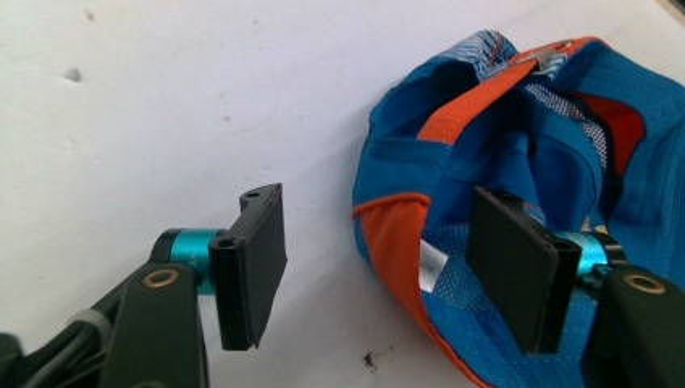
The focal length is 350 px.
Which is the more distant of the spot at (112, 49) and the spot at (684, 194)? Answer: The spot at (684, 194)
What's the range from the camera to the spot at (432, 228)? Answer: 148 mm
Any cap in view? Answer: Yes
